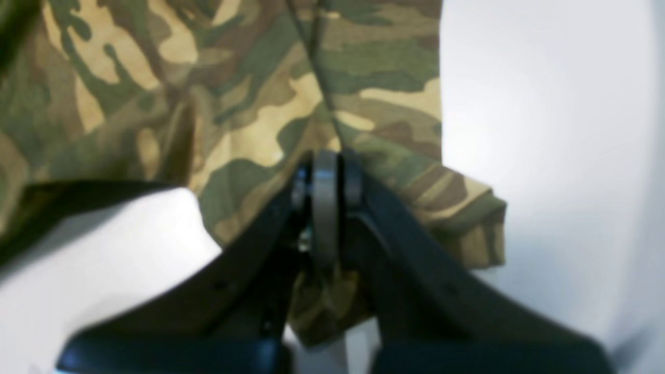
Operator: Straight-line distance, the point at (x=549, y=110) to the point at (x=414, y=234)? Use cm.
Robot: 9.9
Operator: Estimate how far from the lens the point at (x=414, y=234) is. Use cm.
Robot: 7.4
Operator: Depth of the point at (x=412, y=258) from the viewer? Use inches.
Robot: 2.6
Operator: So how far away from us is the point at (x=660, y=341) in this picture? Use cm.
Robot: 11.5
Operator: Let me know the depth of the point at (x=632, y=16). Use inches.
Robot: 4.9
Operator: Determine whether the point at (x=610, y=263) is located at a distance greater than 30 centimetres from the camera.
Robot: Nope
